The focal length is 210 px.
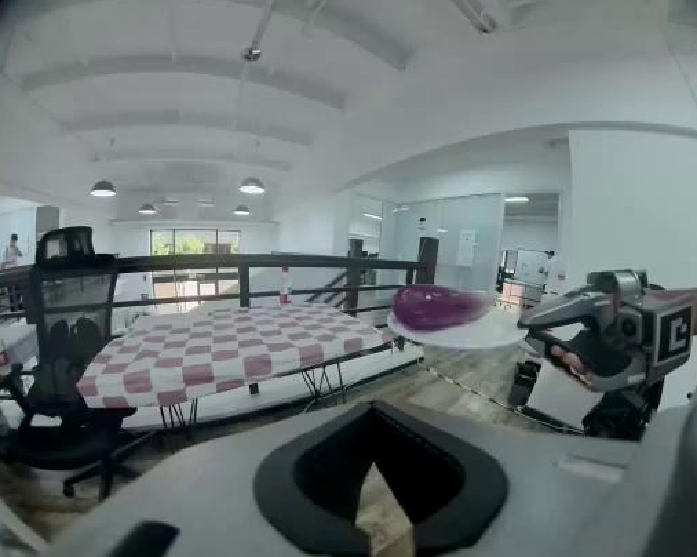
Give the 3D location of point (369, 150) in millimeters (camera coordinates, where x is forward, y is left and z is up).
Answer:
(2841, -283, 1867)

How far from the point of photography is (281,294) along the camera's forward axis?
44.36 inches

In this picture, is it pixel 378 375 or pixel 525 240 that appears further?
pixel 525 240

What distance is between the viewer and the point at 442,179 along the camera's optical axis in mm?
3948

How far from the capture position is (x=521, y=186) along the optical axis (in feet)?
9.04

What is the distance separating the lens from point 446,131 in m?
1.80

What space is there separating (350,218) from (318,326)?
12.611 feet

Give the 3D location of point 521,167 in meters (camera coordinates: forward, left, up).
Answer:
(2.651, -2.793, 1.947)

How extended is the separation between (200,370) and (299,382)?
112.4 cm

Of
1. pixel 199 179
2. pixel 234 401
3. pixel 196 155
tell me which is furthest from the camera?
pixel 199 179

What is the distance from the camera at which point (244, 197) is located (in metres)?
5.92

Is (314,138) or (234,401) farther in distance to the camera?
(314,138)

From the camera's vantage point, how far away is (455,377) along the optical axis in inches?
69.86

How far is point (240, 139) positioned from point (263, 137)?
0.54 meters

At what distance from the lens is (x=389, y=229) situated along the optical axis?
5.15 metres

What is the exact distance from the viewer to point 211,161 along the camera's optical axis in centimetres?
444.3

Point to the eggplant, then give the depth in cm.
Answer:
(440, 308), 18.8 cm

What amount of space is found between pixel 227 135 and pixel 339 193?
9.130 feet
